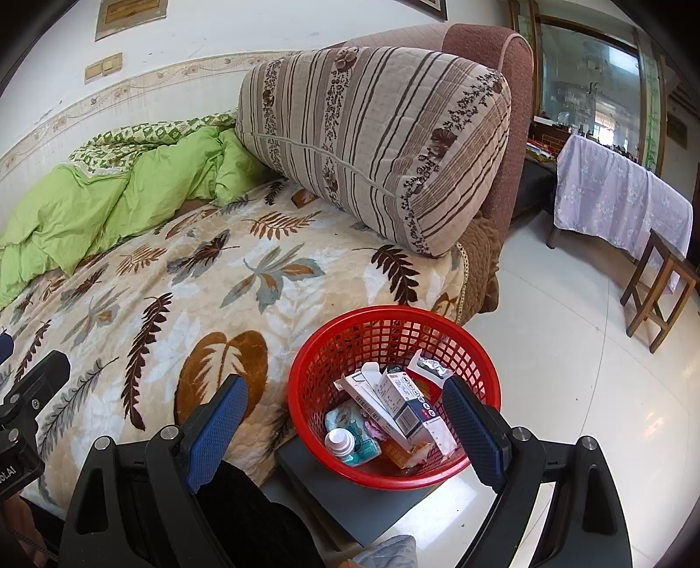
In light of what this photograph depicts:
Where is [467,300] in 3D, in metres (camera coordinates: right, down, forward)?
(0.252, -0.002, 0.517)

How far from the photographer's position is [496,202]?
544 millimetres

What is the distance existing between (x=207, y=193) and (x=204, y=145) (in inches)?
6.50

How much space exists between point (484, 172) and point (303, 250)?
314 millimetres

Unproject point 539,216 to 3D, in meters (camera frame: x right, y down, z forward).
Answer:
(1.604, -0.708, 1.711)

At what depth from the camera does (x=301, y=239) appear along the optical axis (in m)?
0.48

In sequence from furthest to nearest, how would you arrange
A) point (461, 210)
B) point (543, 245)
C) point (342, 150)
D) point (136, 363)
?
point (543, 245) → point (342, 150) → point (461, 210) → point (136, 363)

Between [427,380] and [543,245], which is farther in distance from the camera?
[543,245]

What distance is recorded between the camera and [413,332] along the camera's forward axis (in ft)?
1.08

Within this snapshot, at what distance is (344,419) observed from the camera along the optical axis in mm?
306

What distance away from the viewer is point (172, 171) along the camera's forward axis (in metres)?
0.61

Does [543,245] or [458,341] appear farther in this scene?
[543,245]

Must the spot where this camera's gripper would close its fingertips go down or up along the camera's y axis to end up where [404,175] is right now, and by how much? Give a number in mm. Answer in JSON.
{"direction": "up", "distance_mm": 209}

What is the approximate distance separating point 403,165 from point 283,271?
23.6 cm

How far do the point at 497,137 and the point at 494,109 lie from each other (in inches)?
1.82

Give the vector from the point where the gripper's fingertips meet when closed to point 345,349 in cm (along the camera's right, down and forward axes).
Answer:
(0.0, 2.3, 20.1)

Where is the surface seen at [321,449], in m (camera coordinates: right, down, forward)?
(-0.019, 0.119, 0.193)

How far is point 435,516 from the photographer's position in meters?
0.43

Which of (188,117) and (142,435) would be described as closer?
(142,435)

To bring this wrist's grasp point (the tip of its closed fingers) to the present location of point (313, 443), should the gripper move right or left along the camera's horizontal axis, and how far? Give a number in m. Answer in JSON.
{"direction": "left", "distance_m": 0.027}

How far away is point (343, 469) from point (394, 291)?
258 mm

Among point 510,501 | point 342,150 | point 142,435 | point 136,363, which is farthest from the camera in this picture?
point 342,150

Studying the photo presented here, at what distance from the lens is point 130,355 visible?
26.8 centimetres

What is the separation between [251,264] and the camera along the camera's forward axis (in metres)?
0.43

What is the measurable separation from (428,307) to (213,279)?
13.79 inches

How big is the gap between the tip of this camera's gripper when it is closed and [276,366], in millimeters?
179

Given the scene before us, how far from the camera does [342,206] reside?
1.823ft
